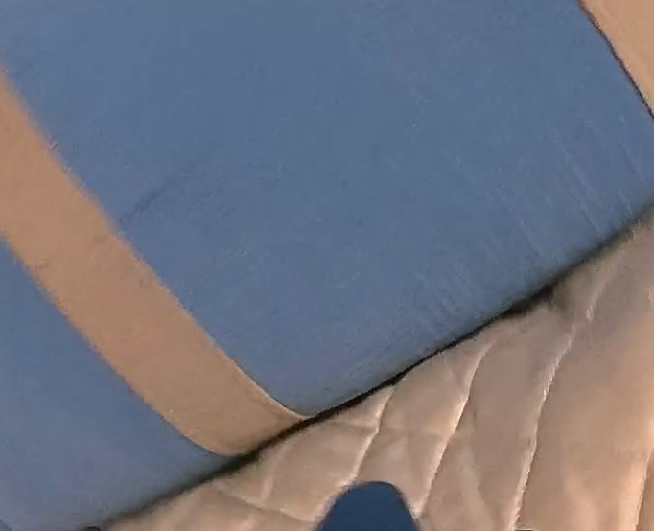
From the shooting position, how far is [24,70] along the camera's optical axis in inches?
9.62

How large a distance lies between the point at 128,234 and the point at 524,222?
5.60 inches

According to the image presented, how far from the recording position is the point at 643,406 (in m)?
0.182

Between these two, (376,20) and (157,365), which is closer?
(376,20)

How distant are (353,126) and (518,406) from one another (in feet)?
0.349

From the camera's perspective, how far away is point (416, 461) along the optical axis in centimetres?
24.9

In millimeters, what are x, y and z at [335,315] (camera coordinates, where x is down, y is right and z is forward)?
(19, 3, 266)

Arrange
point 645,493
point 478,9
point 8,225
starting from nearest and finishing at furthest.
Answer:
point 645,493 < point 478,9 < point 8,225

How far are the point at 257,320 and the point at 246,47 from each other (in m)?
0.101

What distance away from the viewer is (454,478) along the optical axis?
0.231 metres

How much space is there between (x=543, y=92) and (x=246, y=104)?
9.8 cm

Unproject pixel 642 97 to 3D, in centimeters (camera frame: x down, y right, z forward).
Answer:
(-5.9, 10.5, 22.1)

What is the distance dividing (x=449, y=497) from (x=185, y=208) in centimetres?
13.6

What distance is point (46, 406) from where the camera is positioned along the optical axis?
0.991ft

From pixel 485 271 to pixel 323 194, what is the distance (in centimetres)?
6.4

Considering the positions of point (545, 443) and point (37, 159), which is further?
point (37, 159)

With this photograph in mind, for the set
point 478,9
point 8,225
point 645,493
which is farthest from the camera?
point 8,225

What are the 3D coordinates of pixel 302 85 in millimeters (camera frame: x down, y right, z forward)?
(-60, -8, 232)

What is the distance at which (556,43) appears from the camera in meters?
0.216

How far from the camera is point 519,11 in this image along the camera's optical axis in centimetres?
21.4

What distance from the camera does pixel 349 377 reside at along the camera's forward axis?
0.923 ft

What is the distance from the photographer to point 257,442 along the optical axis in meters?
0.308
